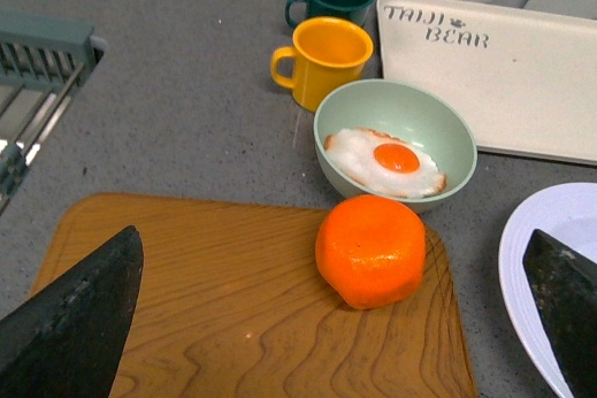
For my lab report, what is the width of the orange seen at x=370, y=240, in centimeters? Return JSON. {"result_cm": 6.9}
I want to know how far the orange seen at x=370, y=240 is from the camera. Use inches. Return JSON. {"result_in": 11.4}
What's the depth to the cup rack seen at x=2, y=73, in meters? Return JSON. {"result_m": 0.550}
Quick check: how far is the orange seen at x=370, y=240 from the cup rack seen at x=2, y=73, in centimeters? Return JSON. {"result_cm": 49.9}
